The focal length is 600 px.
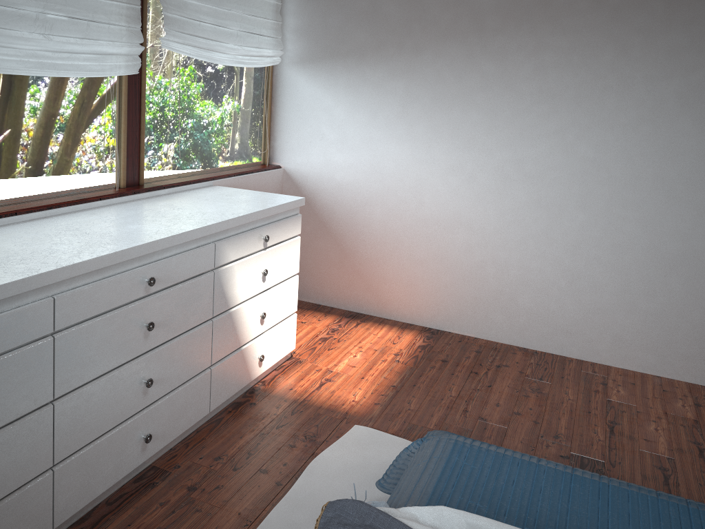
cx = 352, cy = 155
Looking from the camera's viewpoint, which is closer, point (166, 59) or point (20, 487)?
point (20, 487)

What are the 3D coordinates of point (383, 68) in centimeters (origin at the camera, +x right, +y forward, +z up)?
(19, 380, 55)

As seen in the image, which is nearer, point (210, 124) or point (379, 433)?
point (379, 433)

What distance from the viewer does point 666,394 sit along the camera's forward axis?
10.1ft

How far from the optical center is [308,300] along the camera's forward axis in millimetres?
4136

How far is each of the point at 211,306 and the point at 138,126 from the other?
1041 mm

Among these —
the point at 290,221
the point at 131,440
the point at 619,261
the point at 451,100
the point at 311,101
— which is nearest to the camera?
the point at 131,440

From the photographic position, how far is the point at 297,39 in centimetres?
402

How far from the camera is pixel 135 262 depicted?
209 cm

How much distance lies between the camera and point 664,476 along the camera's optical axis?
7.81 feet

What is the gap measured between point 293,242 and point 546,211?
147cm

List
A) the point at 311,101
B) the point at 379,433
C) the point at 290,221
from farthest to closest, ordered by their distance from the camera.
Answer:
the point at 311,101, the point at 290,221, the point at 379,433

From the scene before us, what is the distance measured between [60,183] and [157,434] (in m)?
1.13

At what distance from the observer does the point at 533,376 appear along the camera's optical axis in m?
3.20

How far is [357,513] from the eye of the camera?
1462 millimetres

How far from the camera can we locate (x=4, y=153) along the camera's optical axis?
2360mm

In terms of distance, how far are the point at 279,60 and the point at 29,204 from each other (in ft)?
6.41

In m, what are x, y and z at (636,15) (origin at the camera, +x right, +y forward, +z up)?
(1.51, 3.20, 0.75)

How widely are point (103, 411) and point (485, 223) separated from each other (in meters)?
2.33

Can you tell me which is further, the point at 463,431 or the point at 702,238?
the point at 702,238

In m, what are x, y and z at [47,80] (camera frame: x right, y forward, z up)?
(-1.27, 2.51, 0.31)

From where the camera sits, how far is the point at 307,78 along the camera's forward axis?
402 cm

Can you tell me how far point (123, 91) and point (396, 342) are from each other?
6.77 ft
